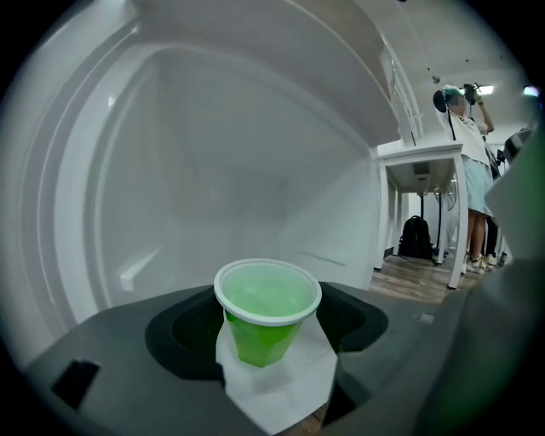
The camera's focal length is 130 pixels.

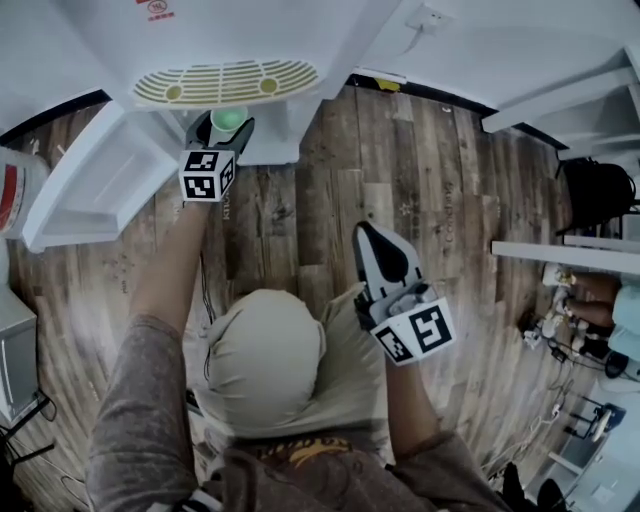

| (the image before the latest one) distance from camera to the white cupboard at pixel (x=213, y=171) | 0.190 m |
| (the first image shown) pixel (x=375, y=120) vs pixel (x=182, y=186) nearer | Pixel (x=375, y=120) |
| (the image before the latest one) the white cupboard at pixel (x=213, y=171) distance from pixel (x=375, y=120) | 0.234 m |
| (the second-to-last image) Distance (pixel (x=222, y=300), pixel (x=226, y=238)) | 0.155 m |
